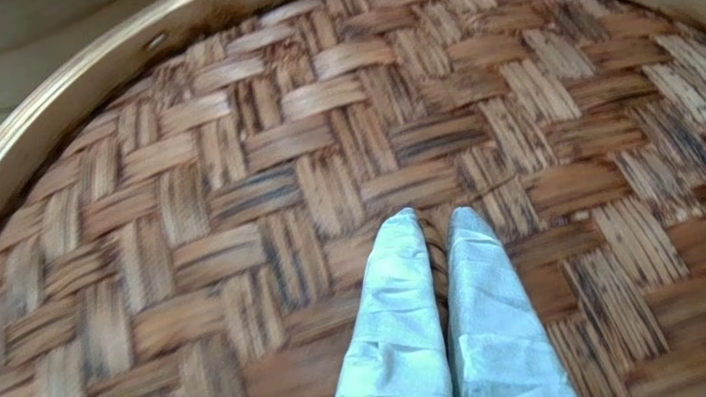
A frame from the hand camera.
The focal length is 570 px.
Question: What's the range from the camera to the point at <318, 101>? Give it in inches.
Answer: Roughly 6.8 in from the viewpoint.

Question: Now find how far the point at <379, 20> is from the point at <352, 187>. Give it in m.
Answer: 0.065 m

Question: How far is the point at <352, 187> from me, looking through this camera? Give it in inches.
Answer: About 6.0 in from the camera.

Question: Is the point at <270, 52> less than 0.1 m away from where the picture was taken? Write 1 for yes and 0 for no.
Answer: 0

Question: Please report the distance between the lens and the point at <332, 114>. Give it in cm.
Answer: About 16.9 cm from the camera.

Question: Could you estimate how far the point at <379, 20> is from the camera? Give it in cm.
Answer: I'd estimate 18.8 cm.

